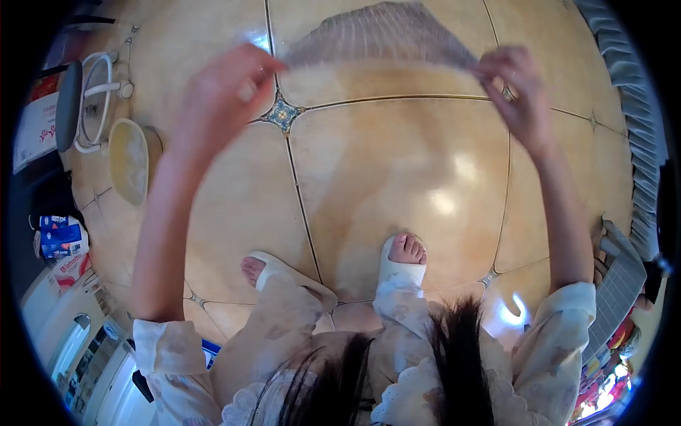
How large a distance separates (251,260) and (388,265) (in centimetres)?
33.3

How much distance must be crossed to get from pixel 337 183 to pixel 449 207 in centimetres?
26.7

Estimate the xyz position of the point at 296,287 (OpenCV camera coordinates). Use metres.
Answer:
(-0.102, 0.169, 0.481)

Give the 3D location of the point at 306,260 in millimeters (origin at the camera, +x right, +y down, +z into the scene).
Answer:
(-86, 114, 535)

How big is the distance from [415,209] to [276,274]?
34.5cm

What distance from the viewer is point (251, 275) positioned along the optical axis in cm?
51.2

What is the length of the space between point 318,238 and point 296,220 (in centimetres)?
6.6

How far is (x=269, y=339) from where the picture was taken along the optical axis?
0.885 ft

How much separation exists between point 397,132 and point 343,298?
0.441 meters

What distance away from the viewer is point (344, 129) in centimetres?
40.1

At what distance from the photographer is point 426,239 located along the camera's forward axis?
1.626 ft

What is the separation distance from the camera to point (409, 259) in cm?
47.0

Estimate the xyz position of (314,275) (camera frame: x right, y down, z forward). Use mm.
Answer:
(-67, 156, 551)

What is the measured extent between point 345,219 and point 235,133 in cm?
33.6

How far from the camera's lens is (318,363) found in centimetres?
17.7

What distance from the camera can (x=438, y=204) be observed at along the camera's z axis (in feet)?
1.529

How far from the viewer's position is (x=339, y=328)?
63.6 cm

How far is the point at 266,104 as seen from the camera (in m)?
0.388
